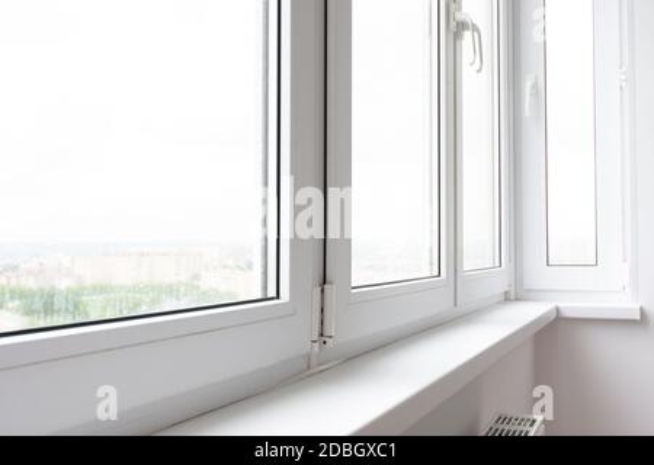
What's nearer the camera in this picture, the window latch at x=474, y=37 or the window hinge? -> The window hinge sits closer.
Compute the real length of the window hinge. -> About 0.09 m, I think.
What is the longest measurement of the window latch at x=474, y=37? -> I'd guess 0.13 m.
